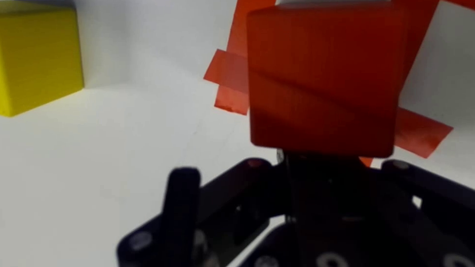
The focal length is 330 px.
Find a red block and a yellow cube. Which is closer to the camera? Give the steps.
Red block: at (327, 47), depth ≈ 10.5 cm
Yellow cube: at (7, 59), depth ≈ 15.3 cm
Compare the depths: 10.5 < 15.3
Closer: red block
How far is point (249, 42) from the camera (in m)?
0.113
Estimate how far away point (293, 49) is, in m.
0.108
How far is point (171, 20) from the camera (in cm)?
17.3
